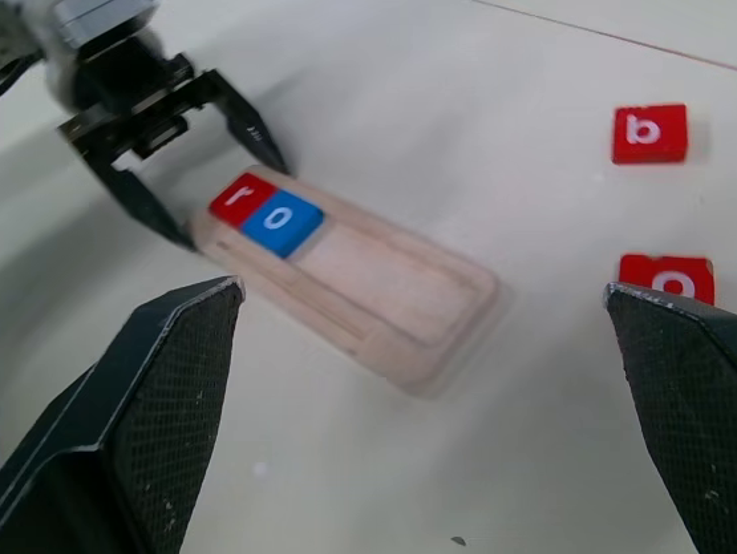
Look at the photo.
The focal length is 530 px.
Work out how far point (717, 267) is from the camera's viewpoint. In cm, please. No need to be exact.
18cm
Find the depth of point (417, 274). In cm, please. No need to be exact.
23cm
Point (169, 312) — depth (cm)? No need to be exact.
8cm
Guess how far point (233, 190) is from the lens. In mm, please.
295mm
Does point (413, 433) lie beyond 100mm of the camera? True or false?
True
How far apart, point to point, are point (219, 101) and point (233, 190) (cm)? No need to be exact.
5cm
